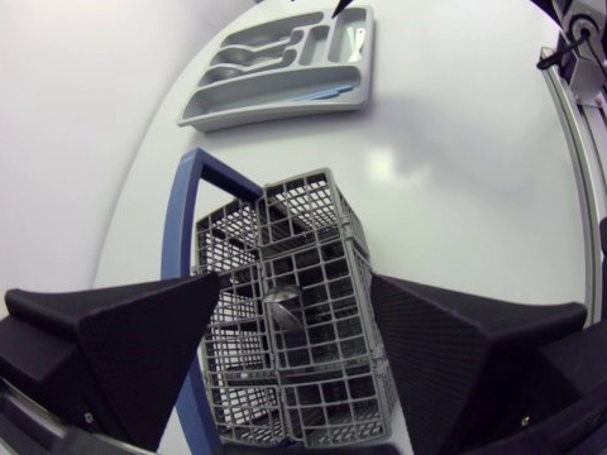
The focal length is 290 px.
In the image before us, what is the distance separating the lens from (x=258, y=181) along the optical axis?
0.422 metres

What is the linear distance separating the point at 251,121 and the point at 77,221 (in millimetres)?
477

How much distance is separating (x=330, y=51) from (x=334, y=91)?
2.97 inches

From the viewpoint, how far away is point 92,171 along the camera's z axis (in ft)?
1.788

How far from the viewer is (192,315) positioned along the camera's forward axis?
0.085m

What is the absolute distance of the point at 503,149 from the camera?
28.2 cm

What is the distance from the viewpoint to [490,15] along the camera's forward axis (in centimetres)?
34.1

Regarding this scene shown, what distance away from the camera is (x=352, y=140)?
37.7cm

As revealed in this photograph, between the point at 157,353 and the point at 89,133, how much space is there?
705 mm

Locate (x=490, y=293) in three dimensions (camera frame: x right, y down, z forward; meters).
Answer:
(0.193, 0.073, 0.248)

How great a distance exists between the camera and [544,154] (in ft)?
0.836

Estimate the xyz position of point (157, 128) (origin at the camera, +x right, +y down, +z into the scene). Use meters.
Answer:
(-0.375, -0.247, 0.632)

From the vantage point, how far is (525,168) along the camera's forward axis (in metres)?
0.264

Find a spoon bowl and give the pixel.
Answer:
(282,307)

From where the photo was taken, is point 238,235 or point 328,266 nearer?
point 328,266

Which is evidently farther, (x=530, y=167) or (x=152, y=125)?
(x=152, y=125)

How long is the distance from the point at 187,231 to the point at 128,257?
18.38 inches

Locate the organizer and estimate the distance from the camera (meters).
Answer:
[268, 113], 0.415 meters

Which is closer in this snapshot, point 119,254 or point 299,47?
point 299,47
